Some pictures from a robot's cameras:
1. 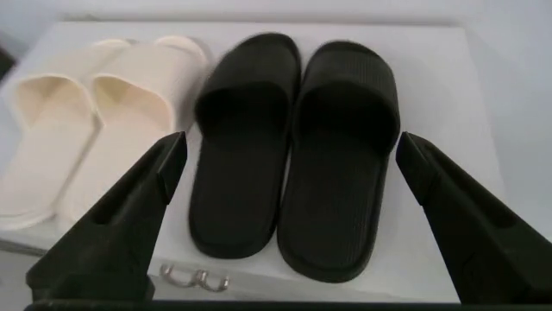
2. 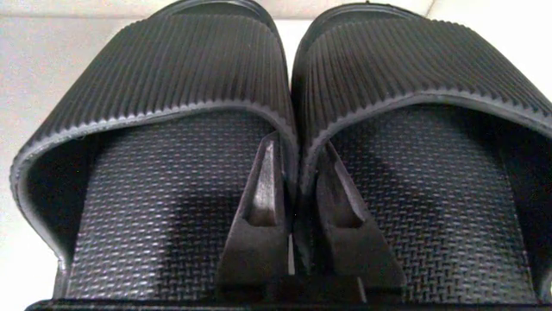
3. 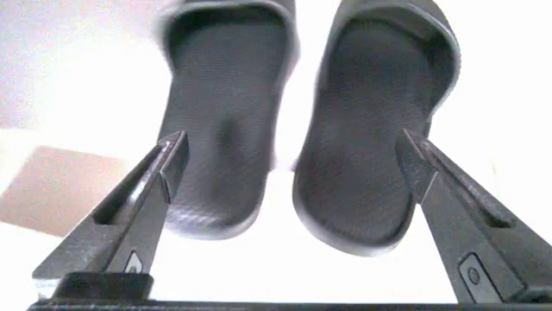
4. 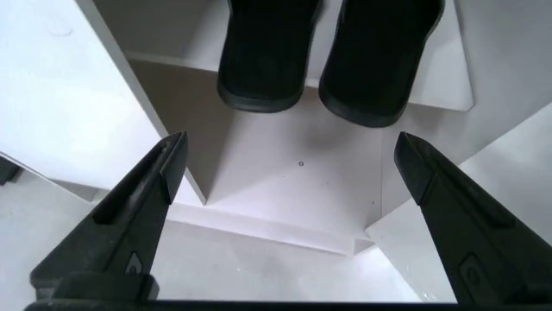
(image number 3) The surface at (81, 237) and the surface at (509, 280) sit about 10.4 centimetres from each other.
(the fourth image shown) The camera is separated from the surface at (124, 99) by 18.2 centimetres.
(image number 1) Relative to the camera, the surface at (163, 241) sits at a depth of 26.8 centimetres.
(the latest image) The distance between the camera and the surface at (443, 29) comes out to 25.7 centimetres.
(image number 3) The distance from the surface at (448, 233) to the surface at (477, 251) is 1.2 centimetres.
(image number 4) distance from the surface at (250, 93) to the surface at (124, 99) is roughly 8.2 centimetres
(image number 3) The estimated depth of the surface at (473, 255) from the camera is 7.9 centimetres.
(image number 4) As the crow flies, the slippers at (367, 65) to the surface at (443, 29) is 10.2 centimetres.
